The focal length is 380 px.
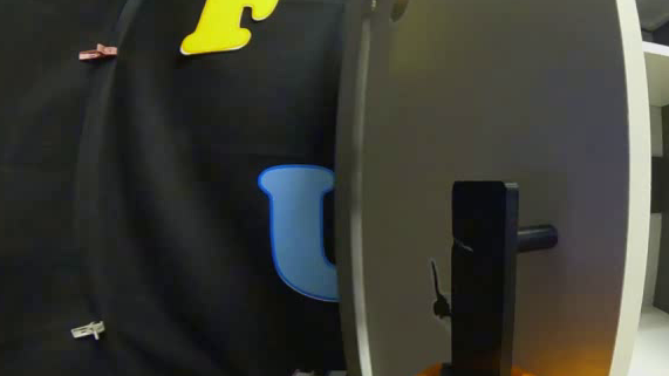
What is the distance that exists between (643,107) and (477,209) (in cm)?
7.3

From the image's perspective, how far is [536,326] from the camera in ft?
0.427

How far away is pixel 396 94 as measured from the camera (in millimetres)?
270

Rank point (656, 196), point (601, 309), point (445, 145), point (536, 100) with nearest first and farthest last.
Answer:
point (601, 309)
point (536, 100)
point (445, 145)
point (656, 196)

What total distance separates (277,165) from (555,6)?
0.688 metres

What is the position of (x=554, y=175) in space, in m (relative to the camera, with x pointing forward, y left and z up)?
(0.123, -0.082, 0.006)

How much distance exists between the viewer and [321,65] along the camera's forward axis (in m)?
0.758

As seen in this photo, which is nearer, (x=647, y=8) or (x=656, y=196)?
(x=647, y=8)

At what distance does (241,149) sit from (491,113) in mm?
682

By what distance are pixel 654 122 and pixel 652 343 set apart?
0.458 m

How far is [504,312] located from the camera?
0.317 feet

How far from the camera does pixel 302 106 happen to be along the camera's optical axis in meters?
0.764

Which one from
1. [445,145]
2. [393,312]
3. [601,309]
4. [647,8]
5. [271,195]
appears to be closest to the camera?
[601,309]

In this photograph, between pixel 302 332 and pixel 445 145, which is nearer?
pixel 445 145

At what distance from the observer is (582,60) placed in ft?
0.356

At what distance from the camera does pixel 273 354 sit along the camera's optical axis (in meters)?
0.795

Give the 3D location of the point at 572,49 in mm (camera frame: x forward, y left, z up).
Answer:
(113, -86, 63)

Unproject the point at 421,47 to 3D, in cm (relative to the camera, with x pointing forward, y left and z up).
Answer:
(23.7, -5.3, 11.0)

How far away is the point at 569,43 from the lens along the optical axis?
11.3 centimetres

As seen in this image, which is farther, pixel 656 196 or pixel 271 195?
pixel 271 195

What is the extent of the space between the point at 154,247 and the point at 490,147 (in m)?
0.840

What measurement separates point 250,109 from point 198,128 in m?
0.130

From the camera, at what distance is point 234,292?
79.7cm
